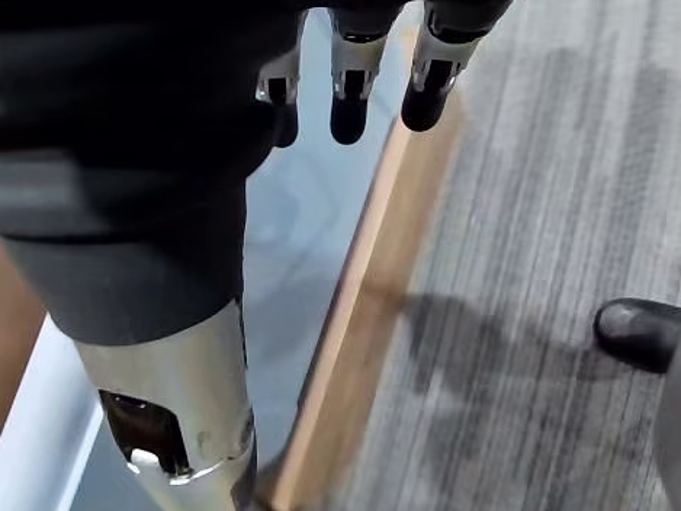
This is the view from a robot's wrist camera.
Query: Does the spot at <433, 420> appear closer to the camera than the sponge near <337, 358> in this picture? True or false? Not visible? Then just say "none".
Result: none
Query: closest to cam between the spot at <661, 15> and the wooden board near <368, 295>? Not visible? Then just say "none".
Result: wooden board near <368, 295>
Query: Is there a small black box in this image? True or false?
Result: False.
